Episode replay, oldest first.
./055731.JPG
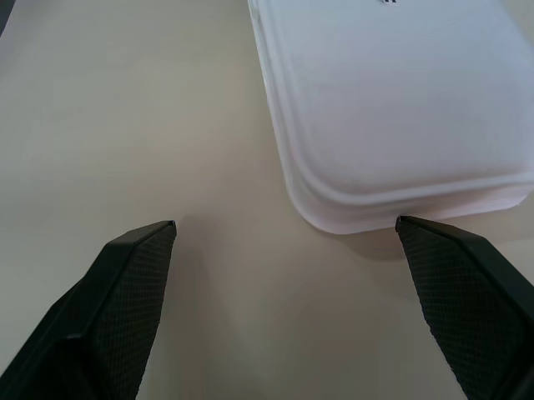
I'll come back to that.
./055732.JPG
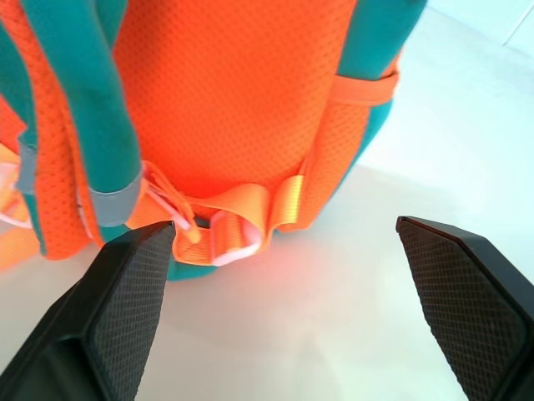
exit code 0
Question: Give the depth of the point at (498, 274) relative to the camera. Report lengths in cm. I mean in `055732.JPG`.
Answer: 6.5 cm

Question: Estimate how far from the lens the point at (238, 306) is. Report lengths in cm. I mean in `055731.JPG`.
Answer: 9.5 cm

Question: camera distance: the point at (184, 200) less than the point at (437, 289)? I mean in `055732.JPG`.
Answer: nope

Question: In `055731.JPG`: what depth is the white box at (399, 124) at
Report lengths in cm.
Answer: 9.0 cm

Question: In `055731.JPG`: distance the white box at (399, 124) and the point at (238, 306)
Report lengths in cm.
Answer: 6.9 cm

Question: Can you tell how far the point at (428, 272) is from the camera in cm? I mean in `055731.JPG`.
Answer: 8.0 cm

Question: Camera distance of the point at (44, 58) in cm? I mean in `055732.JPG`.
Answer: 8.3 cm

